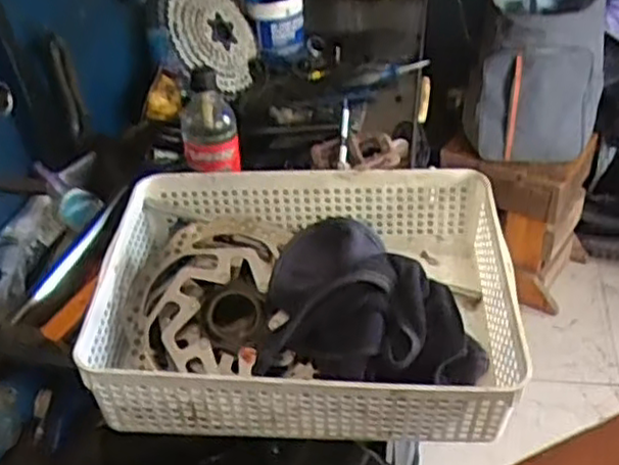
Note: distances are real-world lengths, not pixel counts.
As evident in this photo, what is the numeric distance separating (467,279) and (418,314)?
0.412 ft

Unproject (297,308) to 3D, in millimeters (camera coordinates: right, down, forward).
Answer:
(-9, 59, 568)

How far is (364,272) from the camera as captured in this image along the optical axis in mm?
544

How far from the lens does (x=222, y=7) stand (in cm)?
112.2

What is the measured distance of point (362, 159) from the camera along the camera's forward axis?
90.2cm

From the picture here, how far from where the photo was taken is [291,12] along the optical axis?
1.183 metres

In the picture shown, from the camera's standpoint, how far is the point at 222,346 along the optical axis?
579mm

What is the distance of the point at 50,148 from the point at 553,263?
137.9 cm

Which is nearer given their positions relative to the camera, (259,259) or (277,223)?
(259,259)

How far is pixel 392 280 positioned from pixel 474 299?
0.126 meters

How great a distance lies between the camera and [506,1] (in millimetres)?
1720

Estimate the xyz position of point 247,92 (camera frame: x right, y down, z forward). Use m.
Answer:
(-0.097, -0.220, 1.156)

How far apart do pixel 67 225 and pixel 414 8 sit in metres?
0.910

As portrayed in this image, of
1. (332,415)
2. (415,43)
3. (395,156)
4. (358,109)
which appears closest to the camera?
(332,415)

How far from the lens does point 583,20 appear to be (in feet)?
5.072

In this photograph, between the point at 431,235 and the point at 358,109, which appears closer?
the point at 431,235

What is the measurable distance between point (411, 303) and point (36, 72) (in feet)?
1.684

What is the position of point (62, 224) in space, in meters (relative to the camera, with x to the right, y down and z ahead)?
(-0.284, -0.009, 0.844)

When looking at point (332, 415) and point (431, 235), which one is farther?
point (431, 235)

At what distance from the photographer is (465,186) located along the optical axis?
0.659m

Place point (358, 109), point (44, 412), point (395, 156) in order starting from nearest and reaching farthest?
point (44, 412) < point (395, 156) < point (358, 109)

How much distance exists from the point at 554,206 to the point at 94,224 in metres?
1.175

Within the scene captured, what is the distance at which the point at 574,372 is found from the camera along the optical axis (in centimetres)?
164.5
